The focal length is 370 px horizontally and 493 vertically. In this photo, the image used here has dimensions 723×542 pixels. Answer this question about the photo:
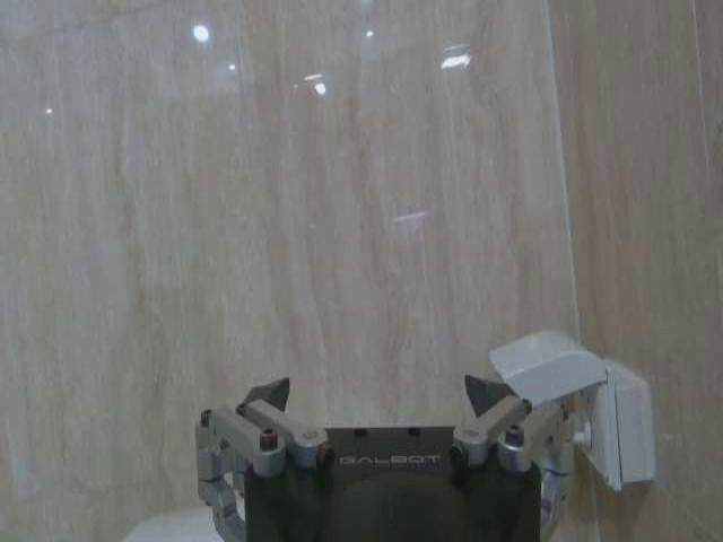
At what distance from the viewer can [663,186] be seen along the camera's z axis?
1.028 ft

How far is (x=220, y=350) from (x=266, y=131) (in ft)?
0.75

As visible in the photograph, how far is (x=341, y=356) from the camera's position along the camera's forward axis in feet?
1.56

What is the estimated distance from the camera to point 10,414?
528 millimetres

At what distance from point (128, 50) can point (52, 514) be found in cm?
50.8

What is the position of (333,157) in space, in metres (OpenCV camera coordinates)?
(-0.042, -0.114, 0.474)

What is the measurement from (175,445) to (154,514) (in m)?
0.08

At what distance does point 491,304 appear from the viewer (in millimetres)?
453

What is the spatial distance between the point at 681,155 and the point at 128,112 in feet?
2.05

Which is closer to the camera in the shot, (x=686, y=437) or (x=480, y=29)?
(x=686, y=437)

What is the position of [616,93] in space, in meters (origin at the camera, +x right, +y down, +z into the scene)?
(0.244, -0.134, 0.357)

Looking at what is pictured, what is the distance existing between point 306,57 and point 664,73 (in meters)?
0.38

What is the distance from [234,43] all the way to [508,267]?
417 millimetres

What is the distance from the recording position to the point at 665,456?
0.33 meters

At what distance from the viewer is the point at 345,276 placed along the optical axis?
474mm

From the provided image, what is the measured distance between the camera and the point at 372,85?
18.42 inches

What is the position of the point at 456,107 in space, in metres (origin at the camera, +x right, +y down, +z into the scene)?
(0.113, -0.157, 0.458)

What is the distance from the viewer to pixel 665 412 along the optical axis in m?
0.32

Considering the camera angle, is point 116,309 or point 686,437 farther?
point 116,309

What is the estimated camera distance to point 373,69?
46.8 centimetres

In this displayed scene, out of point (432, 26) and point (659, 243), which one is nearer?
point (659, 243)
